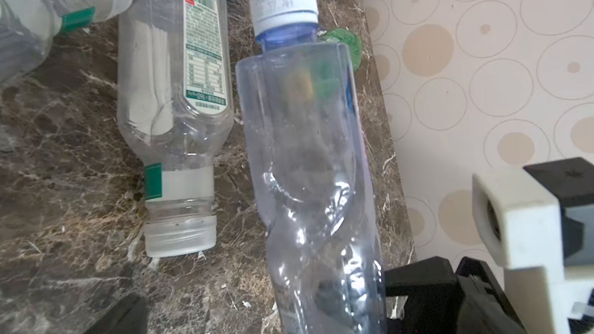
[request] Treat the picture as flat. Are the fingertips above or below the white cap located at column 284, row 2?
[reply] Below.
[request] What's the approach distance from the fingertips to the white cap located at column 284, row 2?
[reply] About 0.077 metres.
